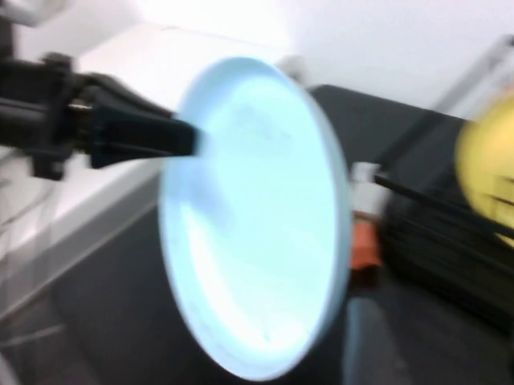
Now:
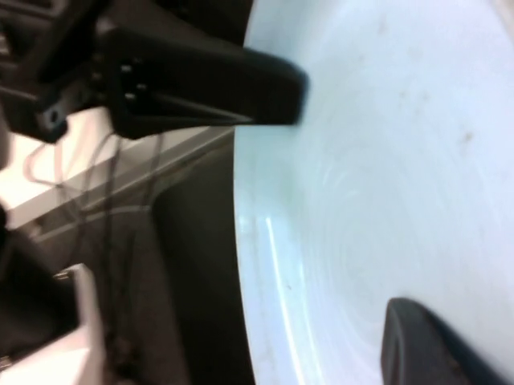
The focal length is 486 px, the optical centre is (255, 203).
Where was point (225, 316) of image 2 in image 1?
[140, 361]
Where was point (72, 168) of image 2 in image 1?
out of view
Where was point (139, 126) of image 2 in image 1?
moved
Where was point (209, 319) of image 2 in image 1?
[125, 368]
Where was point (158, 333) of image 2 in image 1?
out of view
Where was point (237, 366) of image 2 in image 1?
out of view
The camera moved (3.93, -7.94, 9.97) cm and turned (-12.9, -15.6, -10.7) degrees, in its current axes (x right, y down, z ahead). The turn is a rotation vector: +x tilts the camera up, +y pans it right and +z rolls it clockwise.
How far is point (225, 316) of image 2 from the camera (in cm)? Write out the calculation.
Match in image 1: (140, 361)
Lens distortion: small
Corrected for the turn = (140, 361) rotated by (12.9, 15.6, 10.7) degrees = (261, 233)
Parallax in y = 233 - 316 = -83 px
Pixels from centre = 233 - 203 = 30 px
Depth = (focal length * move down - pixels from centre * move ahead) / parallax = (486 * (-7.94) - 30 * 9.97) / (-83) = (-3858.84 - 299.1) / (-83) = -4157.94 / (-83) = 50.1 cm
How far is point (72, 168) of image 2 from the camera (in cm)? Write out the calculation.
Match in image 1: out of view, so can't triangulate
Depth ~ 72.7 cm
